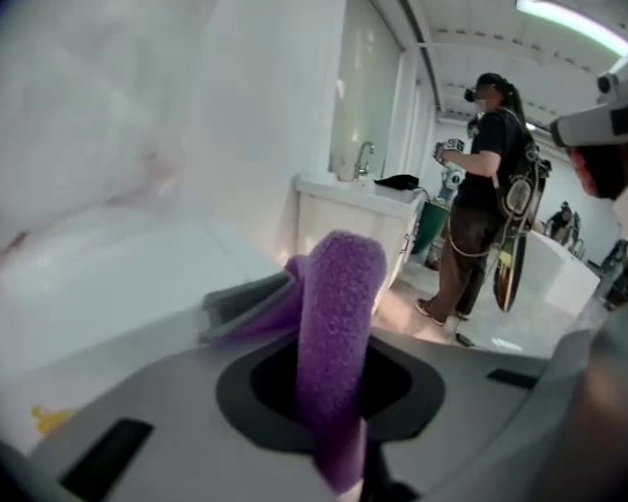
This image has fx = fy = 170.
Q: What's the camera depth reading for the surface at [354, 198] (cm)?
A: It's 60.8 centimetres away.
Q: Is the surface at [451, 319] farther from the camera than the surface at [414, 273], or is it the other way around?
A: The surface at [414, 273], I'd say.
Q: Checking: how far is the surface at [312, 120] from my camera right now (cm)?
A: I'd estimate 66.9 centimetres.
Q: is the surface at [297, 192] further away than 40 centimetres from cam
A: yes
